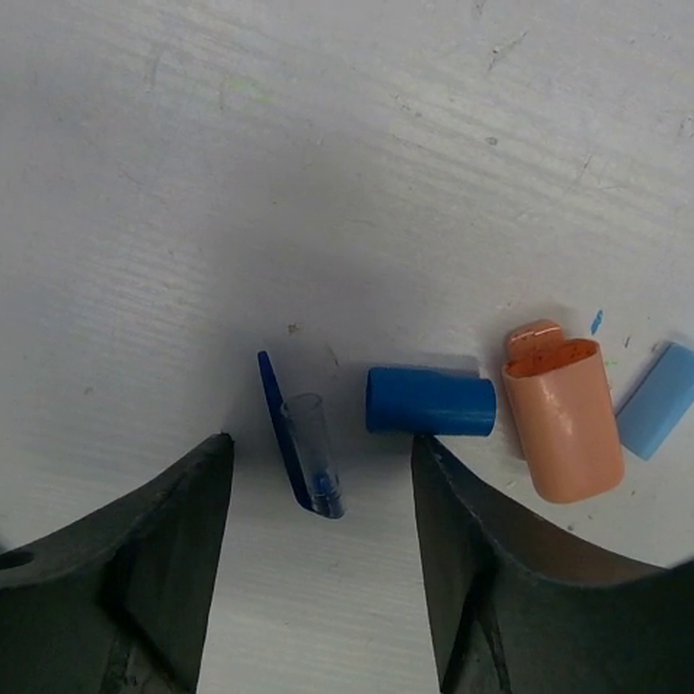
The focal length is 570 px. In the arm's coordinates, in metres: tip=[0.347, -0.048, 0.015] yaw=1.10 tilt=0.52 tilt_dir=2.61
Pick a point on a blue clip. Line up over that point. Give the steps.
Blue clip: pixel (305, 453)
Where the gripper would land: (325, 442)
Gap right in the picture ≈ -0.004 m
Gap up in the picture ≈ -0.002 m
Picture right, in the arm's axes = (cos(yaw), sin(yaw)) = (cos(1.10), sin(1.10)) = (0.454, 0.891)
Picture up, in the arm's axes = (-sin(yaw), cos(yaw)) = (-0.891, 0.454)
Move = gap right × picture right + gap up × picture up = -0.004 × (0.454, 0.891) + (-0.002) × (-0.891, 0.454) = (0.000, -0.004) m
Target = tip + move = (0.347, -0.048) + (0.000, -0.004) = (0.347, -0.052) m
Length of the move = √(0.000² + (-0.004)²) = 0.004 m
Lined up already (within 0.02 m)? 0.004 < 0.02, so yes
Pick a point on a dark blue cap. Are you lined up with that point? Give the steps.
Dark blue cap: pixel (430, 401)
Where the gripper would land: (325, 442)
Gap right in the picture ≈ 0.025 m
Gap up in the picture ≈ 0.016 m
Picture right, in the arm's axes = (cos(yaw), sin(yaw)) = (cos(1.10), sin(1.10)) = (0.454, 0.891)
Picture up, in the arm's axes = (-sin(yaw), cos(yaw)) = (-0.891, 0.454)
Move = gap right × picture right + gap up × picture up = 0.025 × (0.454, 0.891) + 0.016 × (-0.891, 0.454) = (-0.003, 0.030) m
Target = tip + move = (0.347, -0.048) + (-0.003, 0.030) = (0.344, -0.018) m
Length of the move = √((-0.003)² + 0.030²) = 0.030 m
Lined up (within 0.02 m)? 0.030 ≥ 0.02, so no
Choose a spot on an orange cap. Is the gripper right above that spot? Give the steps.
Orange cap: pixel (561, 417)
Where the gripper would land: (325, 442)
Gap right in the picture ≈ 0.057 m
Gap up in the picture ≈ 0.014 m
Picture right, in the arm's axes = (cos(yaw), sin(yaw)) = (cos(1.10), sin(1.10)) = (0.454, 0.891)
Picture up, in the arm's axes = (-sin(yaw), cos(yaw)) = (-0.891, 0.454)
Move = gap right × picture right + gap up × picture up = 0.057 × (0.454, 0.891) + 0.014 × (-0.891, 0.454) = (0.013, 0.057) m
Target = tip + move = (0.347, -0.048) + (0.013, 0.057) = (0.360, 0.009) m
Length of the move = √(0.013² + 0.057²) = 0.058 m
Lined up (within 0.02 m)? 0.058 ≥ 0.02, so no
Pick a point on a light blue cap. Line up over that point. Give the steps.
Light blue cap: pixel (665, 399)
Where the gripper would land: (325, 442)
Gap right in the picture ≈ 0.088 m
Gap up in the picture ≈ 0.014 m
Picture right, in the arm's axes = (cos(yaw), sin(yaw)) = (cos(1.10), sin(1.10)) = (0.454, 0.891)
Picture up, in the arm's axes = (-sin(yaw), cos(yaw)) = (-0.891, 0.454)
Move = gap right × picture right + gap up × picture up = 0.088 × (0.454, 0.891) + 0.014 × (-0.891, 0.454) = (0.027, 0.085) m
Target = tip + move = (0.347, -0.048) + (0.027, 0.085) = (0.374, 0.037) m
Length of the move = √(0.027² + 0.085²) = 0.089 m
Lined up already (within 0.02 m)? 0.089 ≥ 0.02, so no
